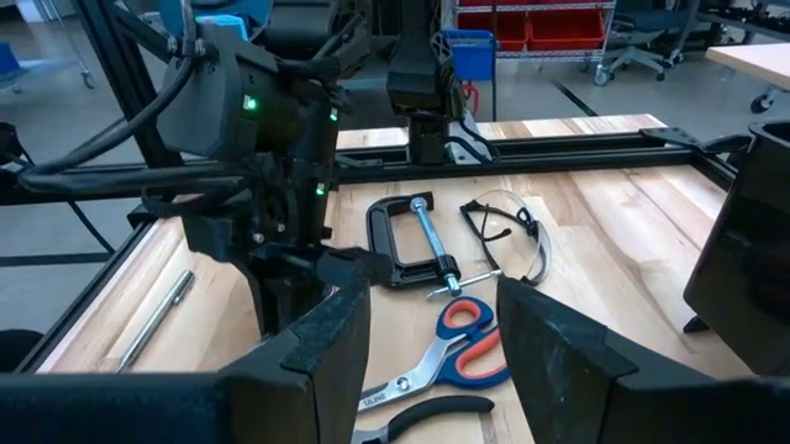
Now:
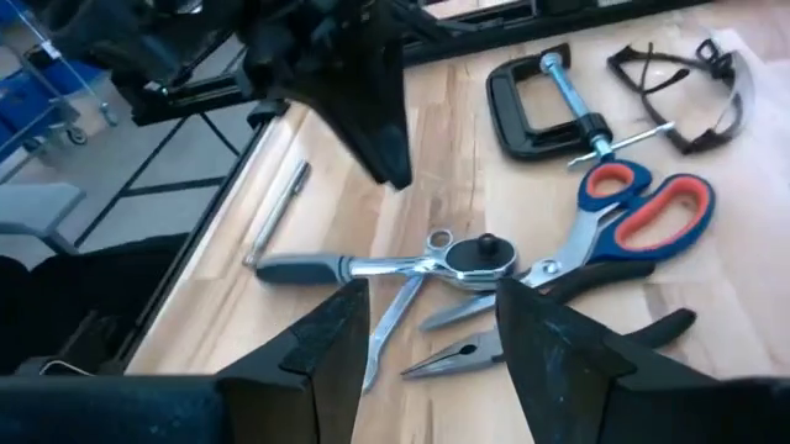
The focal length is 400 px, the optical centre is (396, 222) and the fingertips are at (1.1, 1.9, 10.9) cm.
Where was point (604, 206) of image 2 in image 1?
[454, 336]
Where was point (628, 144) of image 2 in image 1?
[471, 283]
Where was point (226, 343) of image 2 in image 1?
out of view
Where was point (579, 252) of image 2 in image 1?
[427, 373]
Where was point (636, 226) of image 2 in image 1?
[473, 356]
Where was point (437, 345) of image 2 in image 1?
out of view
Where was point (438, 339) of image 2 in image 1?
out of view
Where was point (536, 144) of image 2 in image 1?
[403, 276]
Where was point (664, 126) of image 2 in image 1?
[496, 271]
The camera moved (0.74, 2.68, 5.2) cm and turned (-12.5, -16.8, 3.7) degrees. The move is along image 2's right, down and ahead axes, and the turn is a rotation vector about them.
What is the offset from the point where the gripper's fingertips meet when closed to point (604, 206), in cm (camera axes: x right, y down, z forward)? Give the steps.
In image 1: (454, 336)
Lens distortion: small
With the camera's turn undone = (454, 336) rotated by (12.5, 16.8, -3.7) degrees = (584, 243)
Parallax in y = 243 - 206 = 37 px
Pixels from centre = 243 - 222 = 21 px
Depth = (focal length * move down - pixels from centre * move ahead) / parallax = (400 * 2.68 - 21 * 5.2) / 37 = (1072 - 109.2) / 37 = 962.8 / 37 = 26.0 cm
Right of the camera = (x - centre x) * depth / focal length = (604 - 396) * 26.0 / 400 = 13.5 cm
Down from the camera = (y - centre y) * depth / focal length = (206 - 222) * 26.0 / 400 = -1.0 cm
Offset = (right, down, depth) - fingertips = (13.5, -1.0, 26.0) - (1.1, 1.9, 10.9) = (12.4, -2.9, 15.1) cm
Would closing now pinch that exact spot? no
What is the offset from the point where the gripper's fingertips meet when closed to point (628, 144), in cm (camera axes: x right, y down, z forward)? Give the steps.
In image 1: (471, 283)
Lens distortion: small
With the camera's turn undone = (471, 283) rotated by (12.5, 16.8, -3.7) degrees = (604, 187)
Parallax in y = 187 - 144 = 43 px
Pixels from centre = 187 - 222 = -35 px
Depth = (focal length * move down - pixels from centre * move ahead) / parallax = (400 * 2.68 - (-35) * 5.2) / 43 = (1072 - (-182)) / 43 = 1254 / 43 = 29.2 cm
Right of the camera ≈ 17.2 cm
Down from the camera ≈ -5.7 cm
Offset = (right, down, depth) - fingertips = (17.2, -5.7, 29.2) - (1.1, 1.9, 10.9) = (16.1, -7.6, 18.3) cm
Would closing now pinch that exact spot? no
